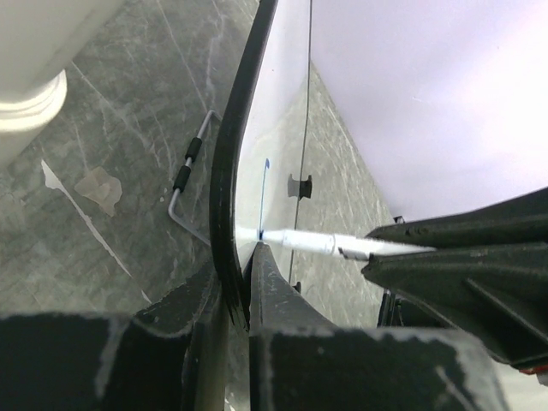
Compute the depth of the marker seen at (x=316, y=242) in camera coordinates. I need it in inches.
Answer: 5.9 in
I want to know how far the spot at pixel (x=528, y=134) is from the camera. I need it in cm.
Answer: 70.8 cm
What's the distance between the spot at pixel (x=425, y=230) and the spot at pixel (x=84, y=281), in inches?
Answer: 8.3 in
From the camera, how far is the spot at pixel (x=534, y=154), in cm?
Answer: 72.1 cm
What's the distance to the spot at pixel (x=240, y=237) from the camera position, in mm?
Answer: 114 mm
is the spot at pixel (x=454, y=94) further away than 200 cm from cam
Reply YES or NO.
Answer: NO
